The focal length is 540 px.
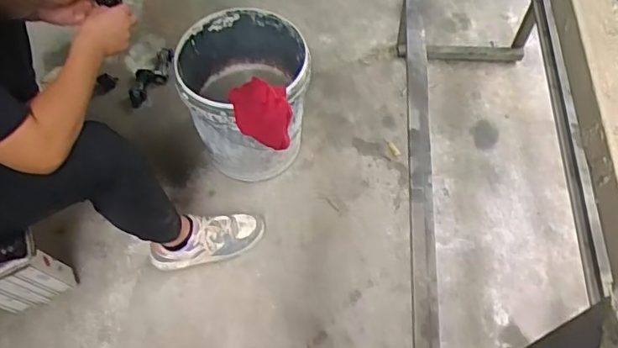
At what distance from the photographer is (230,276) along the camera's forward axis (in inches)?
51.53

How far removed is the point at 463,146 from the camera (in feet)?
4.965

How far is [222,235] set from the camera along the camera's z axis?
1294 mm

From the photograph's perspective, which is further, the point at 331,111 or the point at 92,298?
the point at 331,111

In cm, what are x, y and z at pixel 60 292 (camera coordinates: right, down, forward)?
(-56.6, 27.0, 123.6)

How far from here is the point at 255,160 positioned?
1329mm

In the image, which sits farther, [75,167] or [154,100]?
[154,100]

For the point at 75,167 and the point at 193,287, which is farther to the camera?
the point at 193,287

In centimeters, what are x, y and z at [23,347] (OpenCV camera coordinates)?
(-62.5, 37.9, 118.9)

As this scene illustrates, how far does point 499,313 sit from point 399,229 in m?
0.310

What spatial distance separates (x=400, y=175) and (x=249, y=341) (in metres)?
0.585

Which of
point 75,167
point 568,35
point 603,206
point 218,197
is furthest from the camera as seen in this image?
point 218,197

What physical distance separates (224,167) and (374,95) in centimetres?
50.0

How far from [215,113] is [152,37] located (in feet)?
2.040

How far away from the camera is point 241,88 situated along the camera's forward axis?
1089 mm

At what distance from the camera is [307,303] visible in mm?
1293

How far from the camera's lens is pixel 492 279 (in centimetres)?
134.8

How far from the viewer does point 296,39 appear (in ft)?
4.161

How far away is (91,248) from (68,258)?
0.060 m

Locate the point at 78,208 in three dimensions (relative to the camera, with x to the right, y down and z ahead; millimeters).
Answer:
(-578, 87, 1363)

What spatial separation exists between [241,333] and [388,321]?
346 millimetres

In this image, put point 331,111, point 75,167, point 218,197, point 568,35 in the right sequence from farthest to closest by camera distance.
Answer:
point 331,111 > point 218,197 > point 75,167 > point 568,35

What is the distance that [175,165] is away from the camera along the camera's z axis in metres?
1.582
